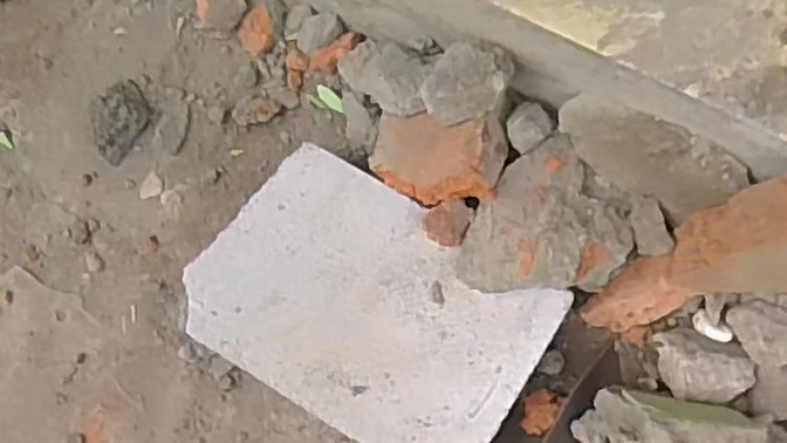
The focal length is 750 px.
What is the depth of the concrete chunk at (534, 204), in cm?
58.9
